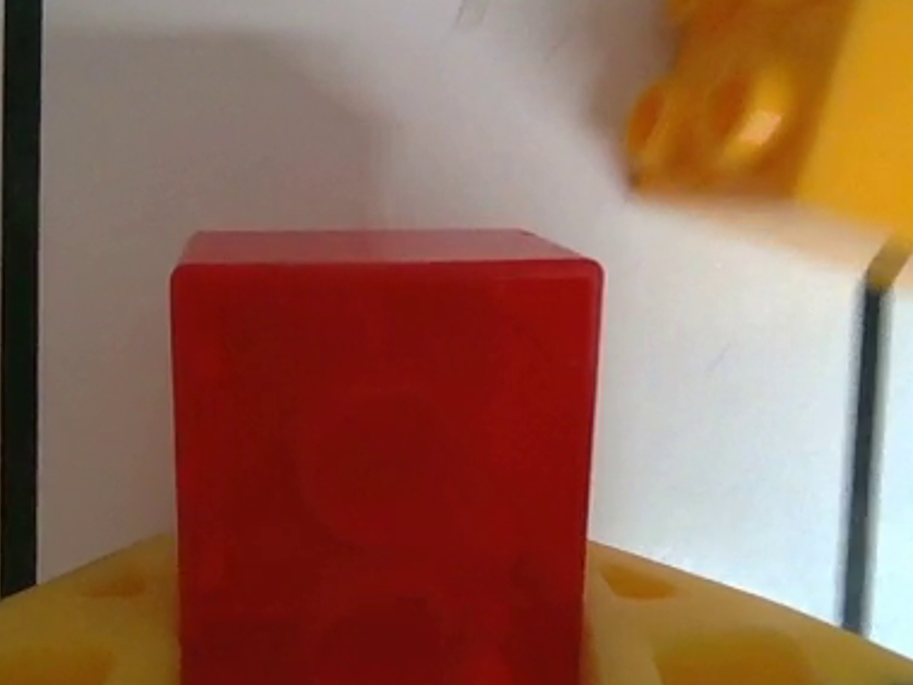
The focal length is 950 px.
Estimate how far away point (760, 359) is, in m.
0.113
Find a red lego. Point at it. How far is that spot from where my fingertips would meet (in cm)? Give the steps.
Where the fingertips would meet: at (367, 589), depth ~ 9.4 cm
Red lego: at (388, 388), depth ~ 5.7 cm
Ahead = object depth - fingertip depth = 5.7 - 9.4 = -3.7 cm
Right of the fingertips ~ 0.1 cm
Down from the fingertips ~ -2.6 cm
Total distance = sqrt(ahead**2 + right**2 + down**2) = sqrt((-3.7)**2 + 0.1**2 + (-2.6)**2) = 4.5 cm
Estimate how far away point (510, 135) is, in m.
0.107
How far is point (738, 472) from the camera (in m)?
0.113
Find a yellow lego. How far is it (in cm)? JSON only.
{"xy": [899, 58], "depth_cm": 7.9}
